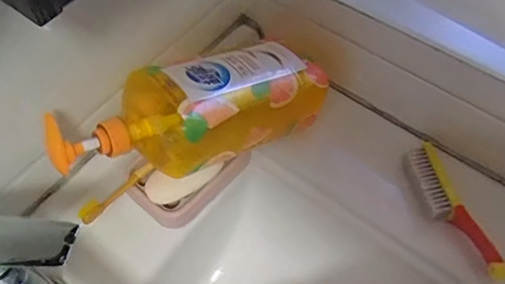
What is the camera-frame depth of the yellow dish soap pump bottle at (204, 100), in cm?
50.7
